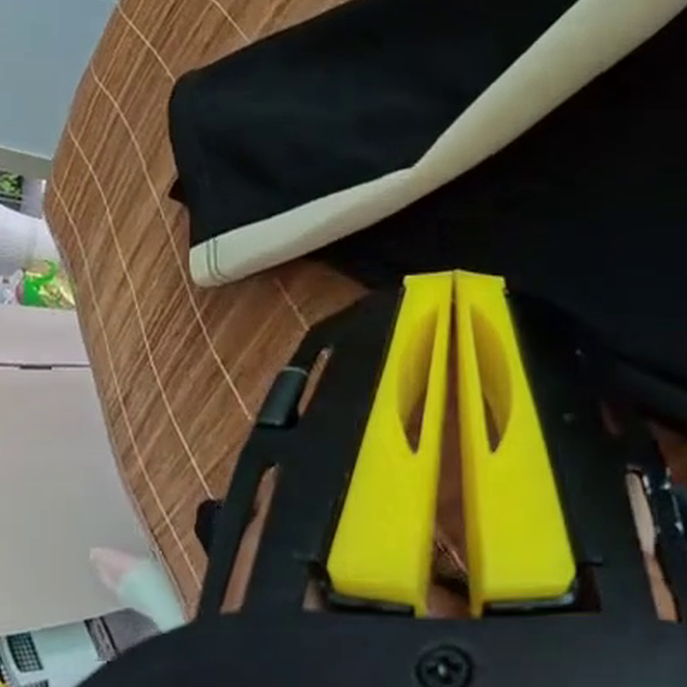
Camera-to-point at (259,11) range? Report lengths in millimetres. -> 290 mm
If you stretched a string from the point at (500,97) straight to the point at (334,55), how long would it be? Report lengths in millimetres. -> 107 mm
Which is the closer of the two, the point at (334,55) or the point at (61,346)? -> the point at (334,55)
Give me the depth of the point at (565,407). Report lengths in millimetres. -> 80 mm
